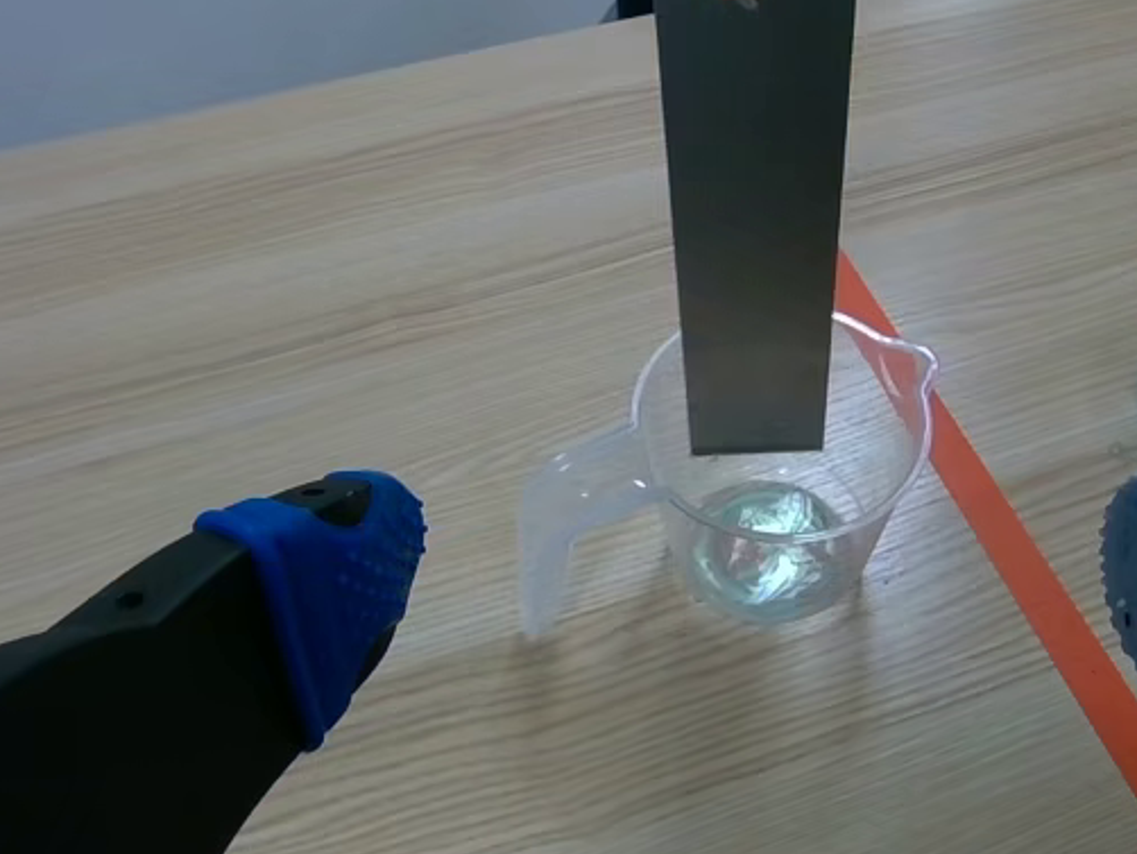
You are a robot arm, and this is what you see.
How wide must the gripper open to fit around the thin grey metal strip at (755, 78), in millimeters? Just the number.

40

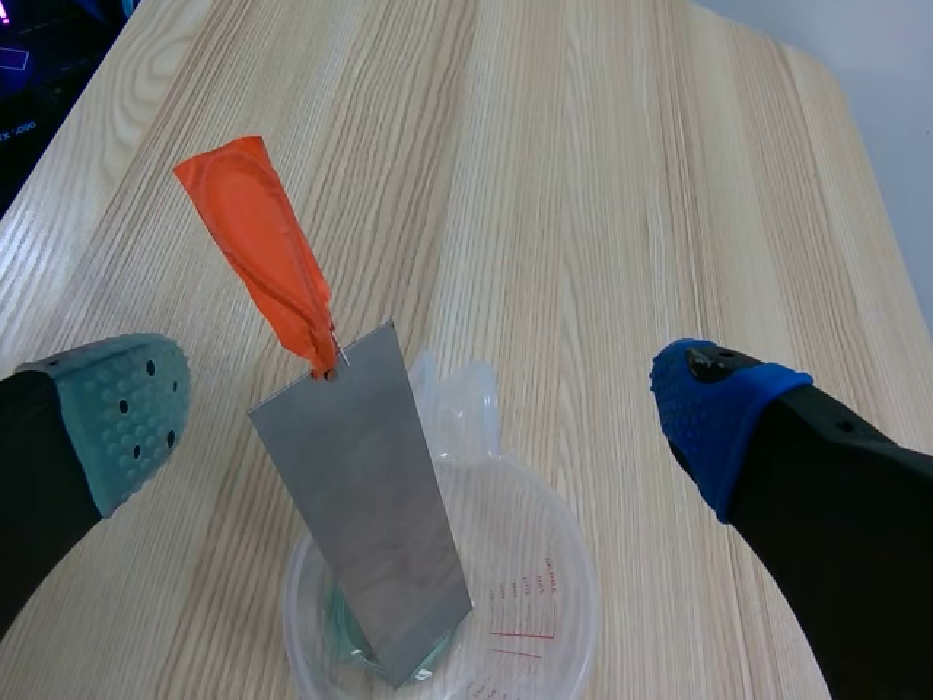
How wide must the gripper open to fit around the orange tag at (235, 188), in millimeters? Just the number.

16

